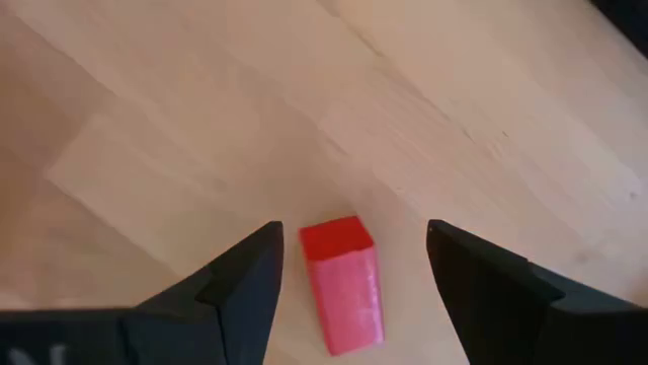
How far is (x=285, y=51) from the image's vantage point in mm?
137

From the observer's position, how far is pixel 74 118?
0.141 meters

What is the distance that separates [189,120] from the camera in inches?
5.50

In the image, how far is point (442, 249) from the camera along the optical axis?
85mm

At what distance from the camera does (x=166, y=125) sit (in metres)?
0.144

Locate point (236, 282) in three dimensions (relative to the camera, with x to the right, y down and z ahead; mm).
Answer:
(-18, 21, 65)

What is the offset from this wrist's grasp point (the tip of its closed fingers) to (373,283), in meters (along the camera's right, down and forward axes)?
(0.010, 0.025, 0.026)

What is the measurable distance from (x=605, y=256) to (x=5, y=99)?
0.279m

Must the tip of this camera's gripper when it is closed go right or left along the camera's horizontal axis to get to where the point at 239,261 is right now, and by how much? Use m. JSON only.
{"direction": "left", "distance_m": 0.030}

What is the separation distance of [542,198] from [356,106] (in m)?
0.095

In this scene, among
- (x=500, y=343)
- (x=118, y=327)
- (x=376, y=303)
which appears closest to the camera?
(x=118, y=327)

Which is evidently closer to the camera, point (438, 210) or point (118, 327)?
point (118, 327)

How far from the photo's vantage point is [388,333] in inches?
6.13

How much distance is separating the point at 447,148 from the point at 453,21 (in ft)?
0.182

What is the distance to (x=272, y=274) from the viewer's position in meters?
0.090

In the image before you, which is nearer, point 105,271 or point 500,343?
point 500,343

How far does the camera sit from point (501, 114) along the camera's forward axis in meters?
0.144

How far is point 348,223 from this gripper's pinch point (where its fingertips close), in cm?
3.6

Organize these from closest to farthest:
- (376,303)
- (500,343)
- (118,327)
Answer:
1. (118,327)
2. (500,343)
3. (376,303)

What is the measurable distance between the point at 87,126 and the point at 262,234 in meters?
0.107

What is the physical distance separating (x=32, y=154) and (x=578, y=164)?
24.3cm

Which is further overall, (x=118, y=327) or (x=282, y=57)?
(x=282, y=57)

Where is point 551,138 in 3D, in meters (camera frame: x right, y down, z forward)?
(0.103, -0.019, 0.146)

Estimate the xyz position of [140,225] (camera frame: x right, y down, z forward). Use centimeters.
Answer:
(-8.3, 2.1, 14.5)

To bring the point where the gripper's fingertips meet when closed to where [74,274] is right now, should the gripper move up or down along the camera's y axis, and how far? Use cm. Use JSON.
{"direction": "down", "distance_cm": 2.4}

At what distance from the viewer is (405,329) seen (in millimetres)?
156

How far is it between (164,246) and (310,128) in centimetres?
8.5
